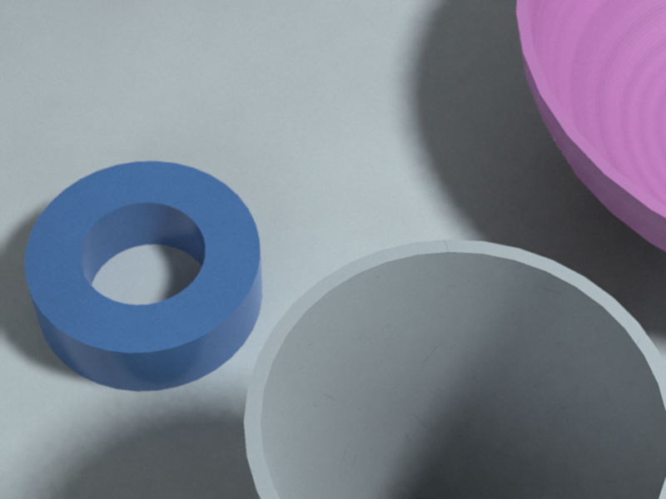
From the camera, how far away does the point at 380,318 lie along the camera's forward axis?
11.54 inches

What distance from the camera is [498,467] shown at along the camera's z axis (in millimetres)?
330

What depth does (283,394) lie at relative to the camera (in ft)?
0.913

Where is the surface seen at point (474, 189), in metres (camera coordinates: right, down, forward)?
(0.040, -0.017, 0.405)

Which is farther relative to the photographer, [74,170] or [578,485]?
[74,170]

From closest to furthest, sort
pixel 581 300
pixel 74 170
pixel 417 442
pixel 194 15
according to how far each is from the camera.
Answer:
1. pixel 581 300
2. pixel 417 442
3. pixel 74 170
4. pixel 194 15

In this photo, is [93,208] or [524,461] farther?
[93,208]

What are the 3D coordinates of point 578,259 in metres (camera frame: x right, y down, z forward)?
(0.067, 0.003, 0.392)

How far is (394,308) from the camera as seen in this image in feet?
0.960

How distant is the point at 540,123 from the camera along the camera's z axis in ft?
1.376

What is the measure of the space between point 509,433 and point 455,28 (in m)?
0.163

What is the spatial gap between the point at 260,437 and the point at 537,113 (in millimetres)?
193

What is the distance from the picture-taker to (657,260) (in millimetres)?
392

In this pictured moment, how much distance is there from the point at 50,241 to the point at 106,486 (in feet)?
0.214

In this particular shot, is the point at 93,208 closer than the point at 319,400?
No

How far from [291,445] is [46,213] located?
0.119 meters

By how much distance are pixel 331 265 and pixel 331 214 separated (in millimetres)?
17

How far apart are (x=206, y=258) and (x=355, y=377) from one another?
0.079 meters

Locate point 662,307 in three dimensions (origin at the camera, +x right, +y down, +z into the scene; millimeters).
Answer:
(88, 15, 383)

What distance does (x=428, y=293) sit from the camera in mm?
292

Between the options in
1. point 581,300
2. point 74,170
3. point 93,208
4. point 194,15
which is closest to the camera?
point 581,300

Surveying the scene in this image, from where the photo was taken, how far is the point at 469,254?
0.284 metres

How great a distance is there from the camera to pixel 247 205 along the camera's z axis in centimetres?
40.1
